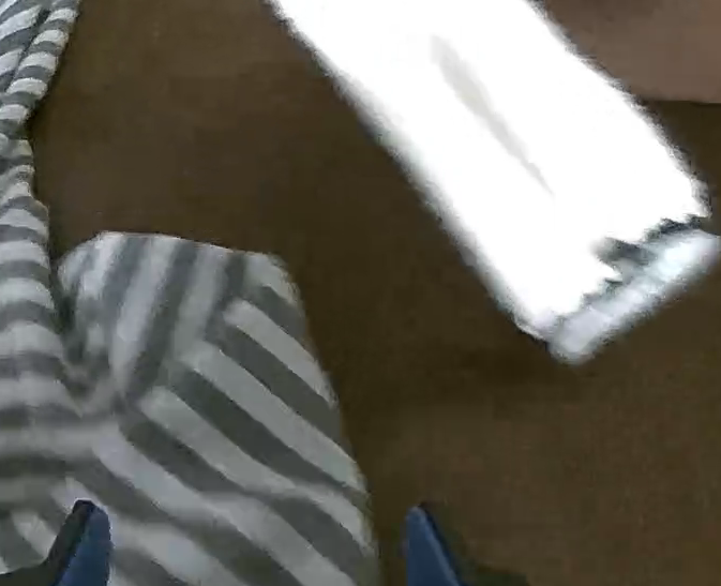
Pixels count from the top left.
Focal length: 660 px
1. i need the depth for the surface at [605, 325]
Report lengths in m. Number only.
0.194
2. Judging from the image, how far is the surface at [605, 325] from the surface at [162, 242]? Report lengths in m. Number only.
0.147
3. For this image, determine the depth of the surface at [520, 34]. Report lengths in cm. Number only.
19.4
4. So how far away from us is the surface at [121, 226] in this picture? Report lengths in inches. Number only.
9.4
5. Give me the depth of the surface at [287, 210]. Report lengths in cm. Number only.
23.3
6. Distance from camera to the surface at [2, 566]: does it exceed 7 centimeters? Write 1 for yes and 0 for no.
1
